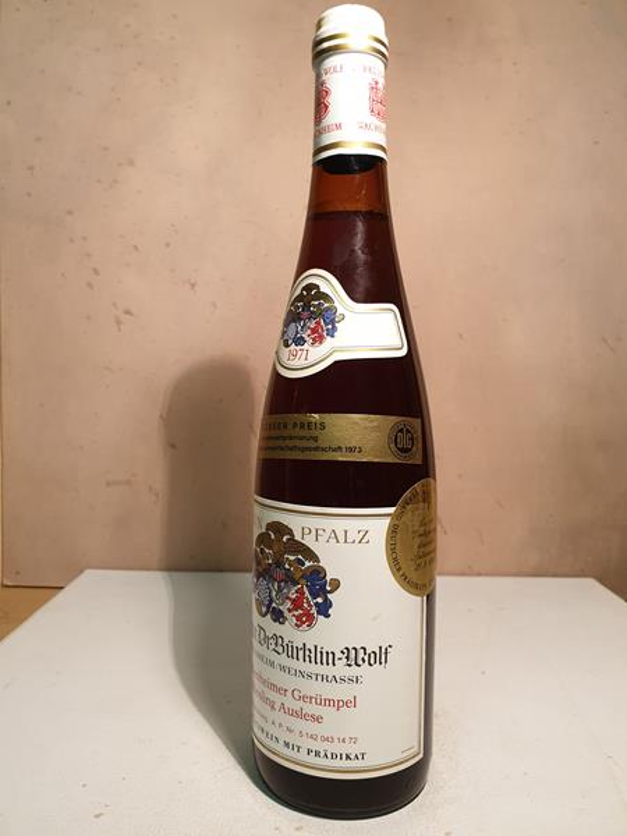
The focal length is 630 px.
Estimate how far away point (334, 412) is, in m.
0.229
